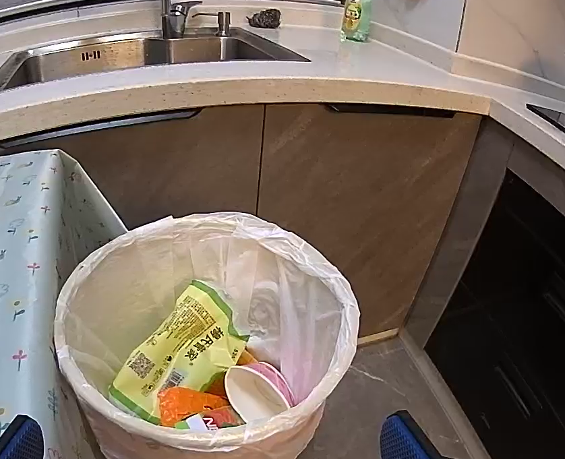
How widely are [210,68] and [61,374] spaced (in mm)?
504

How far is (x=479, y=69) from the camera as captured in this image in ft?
2.918

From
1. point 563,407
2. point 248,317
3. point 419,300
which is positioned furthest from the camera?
point 419,300

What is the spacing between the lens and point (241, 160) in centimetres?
67.4

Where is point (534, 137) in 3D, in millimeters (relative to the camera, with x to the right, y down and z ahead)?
(492, -196, 693)

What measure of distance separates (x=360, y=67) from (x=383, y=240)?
1.258 ft

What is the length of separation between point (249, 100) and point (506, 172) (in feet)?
1.845

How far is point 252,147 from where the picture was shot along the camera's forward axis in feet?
2.185

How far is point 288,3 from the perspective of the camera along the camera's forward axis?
108.7 cm

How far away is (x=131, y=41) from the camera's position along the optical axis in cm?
90.4

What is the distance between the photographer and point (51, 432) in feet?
0.660

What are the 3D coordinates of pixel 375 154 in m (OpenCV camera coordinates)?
(0.178, -0.145, 0.773)

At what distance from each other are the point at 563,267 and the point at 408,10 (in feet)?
2.335

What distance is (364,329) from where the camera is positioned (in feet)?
3.730

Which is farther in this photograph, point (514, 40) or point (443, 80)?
point (514, 40)

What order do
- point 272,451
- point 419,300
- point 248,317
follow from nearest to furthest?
point 272,451 < point 248,317 < point 419,300

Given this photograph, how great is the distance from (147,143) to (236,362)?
354 millimetres

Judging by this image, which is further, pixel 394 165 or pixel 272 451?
pixel 394 165

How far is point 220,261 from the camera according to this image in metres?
0.440

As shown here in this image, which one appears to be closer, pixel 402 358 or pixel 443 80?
pixel 443 80

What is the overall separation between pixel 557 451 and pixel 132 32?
4.581ft

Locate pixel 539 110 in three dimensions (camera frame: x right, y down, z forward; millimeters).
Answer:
(578, -288, 782)

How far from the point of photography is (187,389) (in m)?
0.365
